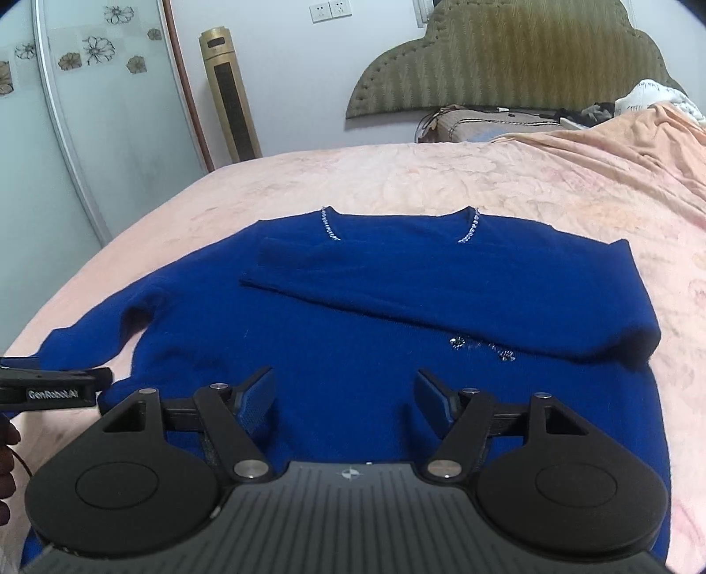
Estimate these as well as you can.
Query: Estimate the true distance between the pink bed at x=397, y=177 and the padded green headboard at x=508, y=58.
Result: roughly 116.8 centimetres
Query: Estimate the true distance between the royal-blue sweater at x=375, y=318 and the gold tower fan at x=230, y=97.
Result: roughly 125.7 centimetres
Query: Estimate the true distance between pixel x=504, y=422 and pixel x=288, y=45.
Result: roughly 158.1 centimetres
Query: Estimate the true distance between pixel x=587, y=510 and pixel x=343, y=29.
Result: roughly 157.4 centimetres
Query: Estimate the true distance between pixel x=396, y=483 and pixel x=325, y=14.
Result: roughly 159.1 centimetres
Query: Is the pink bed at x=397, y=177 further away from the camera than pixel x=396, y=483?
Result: Yes
